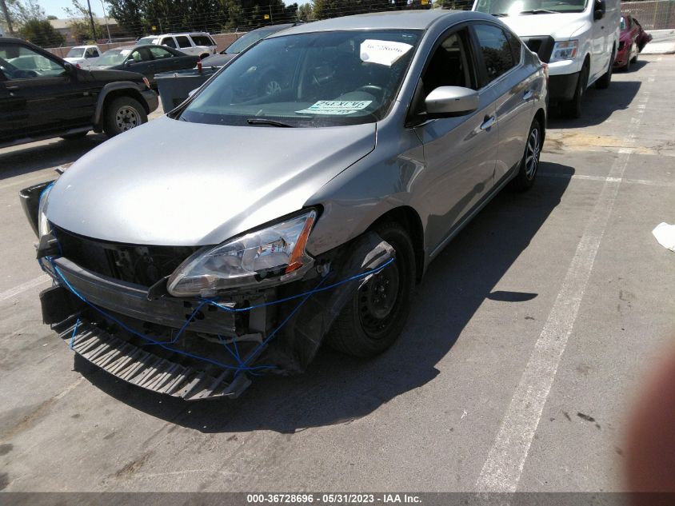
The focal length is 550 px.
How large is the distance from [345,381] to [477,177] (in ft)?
6.40

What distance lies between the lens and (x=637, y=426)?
2.55 metres

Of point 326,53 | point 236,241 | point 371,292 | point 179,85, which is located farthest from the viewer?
point 179,85

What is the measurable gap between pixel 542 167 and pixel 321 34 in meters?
3.85

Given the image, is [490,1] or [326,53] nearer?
[326,53]

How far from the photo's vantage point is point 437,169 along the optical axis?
134 inches

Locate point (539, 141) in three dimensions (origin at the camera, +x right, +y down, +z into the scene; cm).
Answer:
(211, -116, 576)

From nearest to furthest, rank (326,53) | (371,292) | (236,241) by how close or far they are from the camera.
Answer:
(236,241) < (371,292) < (326,53)

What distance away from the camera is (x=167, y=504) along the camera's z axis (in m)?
2.27

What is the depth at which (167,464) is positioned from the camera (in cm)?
248

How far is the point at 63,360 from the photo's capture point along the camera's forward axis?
10.9 ft

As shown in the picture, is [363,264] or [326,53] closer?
[363,264]

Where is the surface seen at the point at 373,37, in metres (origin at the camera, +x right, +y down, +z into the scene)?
(0.24, -1.42, 3.64)

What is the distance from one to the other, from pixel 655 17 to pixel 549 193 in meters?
31.0

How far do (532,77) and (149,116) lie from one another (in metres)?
9.88

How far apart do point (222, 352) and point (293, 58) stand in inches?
86.2

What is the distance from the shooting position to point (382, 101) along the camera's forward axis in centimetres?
321

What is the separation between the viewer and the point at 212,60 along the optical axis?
1219 centimetres

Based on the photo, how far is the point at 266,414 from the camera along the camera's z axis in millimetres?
2760

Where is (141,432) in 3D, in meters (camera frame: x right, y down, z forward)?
(-0.95, 0.87, 2.68)

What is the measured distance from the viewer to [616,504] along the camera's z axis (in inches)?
85.2

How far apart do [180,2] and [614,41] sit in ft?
141

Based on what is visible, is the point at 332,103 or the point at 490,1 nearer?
the point at 332,103
